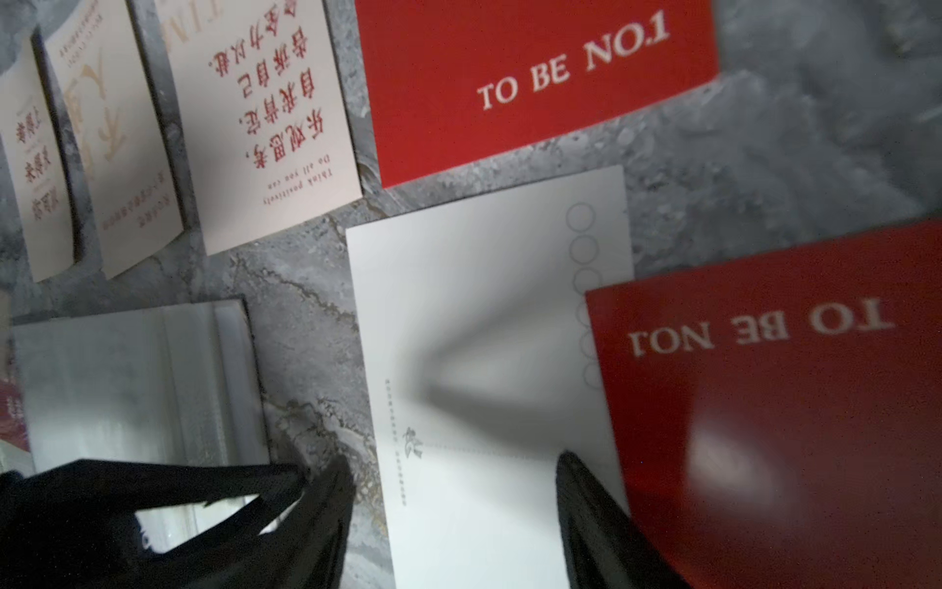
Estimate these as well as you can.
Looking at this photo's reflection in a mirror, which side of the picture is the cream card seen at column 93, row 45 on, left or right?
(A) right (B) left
A

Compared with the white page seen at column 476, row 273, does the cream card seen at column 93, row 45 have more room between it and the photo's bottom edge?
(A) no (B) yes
B

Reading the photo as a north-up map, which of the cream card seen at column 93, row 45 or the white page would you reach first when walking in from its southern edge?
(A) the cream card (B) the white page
B

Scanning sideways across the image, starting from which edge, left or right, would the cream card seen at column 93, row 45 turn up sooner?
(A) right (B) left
B

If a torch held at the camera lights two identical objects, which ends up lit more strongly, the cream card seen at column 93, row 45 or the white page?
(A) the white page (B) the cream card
A

